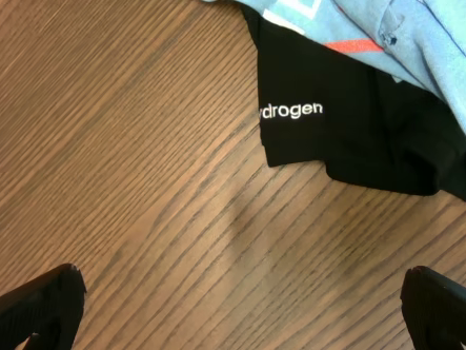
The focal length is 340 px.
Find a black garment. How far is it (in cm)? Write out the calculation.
Position in the image: (377, 128)
Endpoints: (326, 170), (373, 69)
Apparent span = sqrt((373 - 326)^2 + (170 - 69)^2) = 111 px
True span: about 7.0 cm
Distance from the camera = focal length * true span / apparent span = 340 * 7.0 / 111 = 21.4 cm
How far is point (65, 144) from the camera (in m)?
0.263
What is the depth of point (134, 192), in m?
0.251
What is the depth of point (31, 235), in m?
0.265
